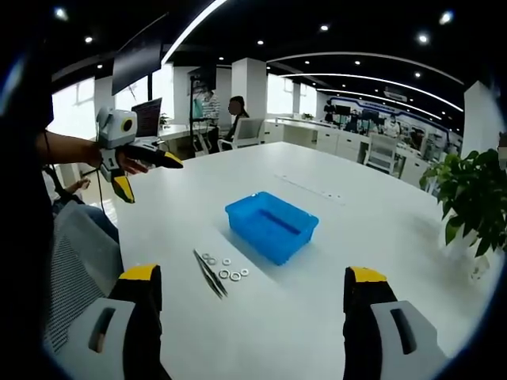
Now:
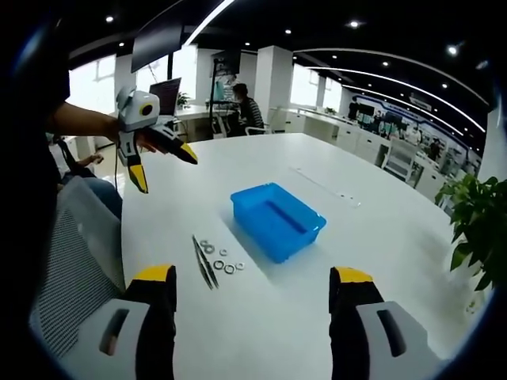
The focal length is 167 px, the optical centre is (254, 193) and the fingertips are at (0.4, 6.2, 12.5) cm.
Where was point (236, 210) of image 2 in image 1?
[232, 221]
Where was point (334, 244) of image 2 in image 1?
[329, 241]
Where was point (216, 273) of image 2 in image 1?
[223, 282]
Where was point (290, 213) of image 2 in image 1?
[283, 217]
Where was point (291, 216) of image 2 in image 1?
[285, 220]
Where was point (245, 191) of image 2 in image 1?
[239, 202]
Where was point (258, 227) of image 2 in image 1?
[256, 233]
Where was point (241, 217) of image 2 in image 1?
[237, 227]
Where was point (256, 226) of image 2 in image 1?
[253, 233]
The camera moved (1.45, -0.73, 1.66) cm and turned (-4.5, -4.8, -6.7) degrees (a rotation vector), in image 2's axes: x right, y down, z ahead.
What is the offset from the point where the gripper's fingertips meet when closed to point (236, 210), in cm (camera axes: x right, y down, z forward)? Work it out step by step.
Same point in image 1: (232, 221)
Lens distortion: small
Without the rotation = (232, 221) rotated by (4.5, 4.8, 6.7) degrees = (244, 206)
Shift in x = 244 − 236 = 8 px, too small to triangulate
Depth by eye ≈ 34.3 cm
Right of the camera = (x − centre x) × depth ÷ focal length = (236 − 254) × 34.3 ÷ 167 = -3.7 cm
Down from the camera = (y − centre y) × depth ÷ focal length = (210 − 193) × 34.3 ÷ 167 = 3.5 cm
Offset = (right, down, depth) − fingertips = (-3.7, 3.5, 34.3) − (0.4, 6.2, 12.5) = (-4.1, -2.7, 21.8) cm
Is that point where the fingertips would close? no
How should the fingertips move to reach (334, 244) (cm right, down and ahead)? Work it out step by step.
Same point in image 1: (329, 241)
Lens distortion: too large to triangulate
Depth by eye ≈ 31.6 cm
Right of the camera ≈ 17.1 cm
Down from the camera ≈ 10.9 cm
Offset = (right, down, depth) − fingertips = (17.1, 10.9, 31.6) − (0.4, 6.2, 12.5) = (16.7, 4.7, 19.1) cm
Is that point where the fingertips would close? no
